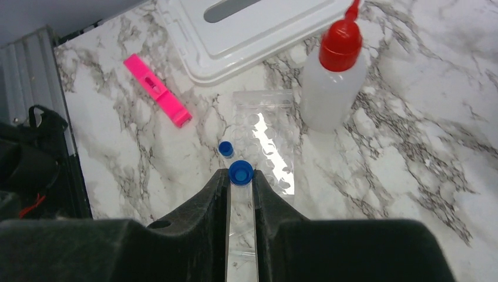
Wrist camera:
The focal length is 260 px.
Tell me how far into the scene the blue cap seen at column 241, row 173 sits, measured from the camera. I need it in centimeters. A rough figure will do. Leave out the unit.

14

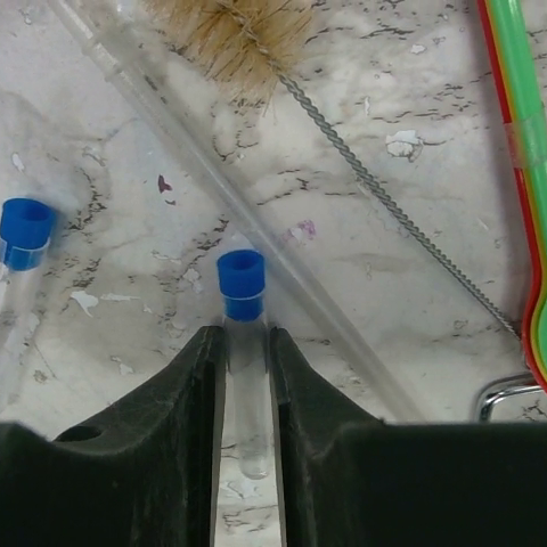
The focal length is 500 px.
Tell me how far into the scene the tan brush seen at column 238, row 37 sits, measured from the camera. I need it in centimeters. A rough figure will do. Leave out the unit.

11

